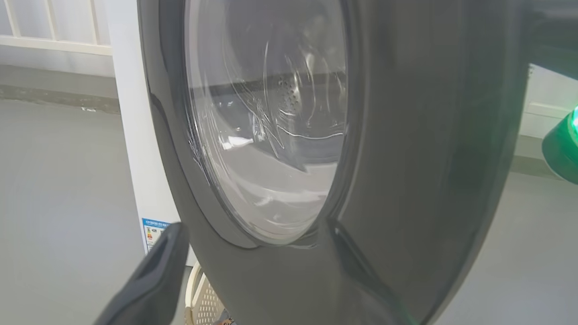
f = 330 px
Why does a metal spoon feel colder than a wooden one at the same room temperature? Metal conducts heat away from your hand faster than wood does.
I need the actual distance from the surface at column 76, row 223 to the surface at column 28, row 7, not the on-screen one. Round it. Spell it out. Three feet.
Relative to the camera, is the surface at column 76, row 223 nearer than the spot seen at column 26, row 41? Yes.
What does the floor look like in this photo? The floor is plain, smooth and grey.
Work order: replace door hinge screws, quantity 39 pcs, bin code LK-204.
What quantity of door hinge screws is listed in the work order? 39 pcs
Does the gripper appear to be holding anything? No, its dark fingers are spread apart at the bottom of the view, with nothing clearly gripped between them.
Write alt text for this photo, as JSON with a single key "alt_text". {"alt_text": "A robot gripper's view of an open washing machine door with a dark frame and a clear glass window, above a grey floor."}
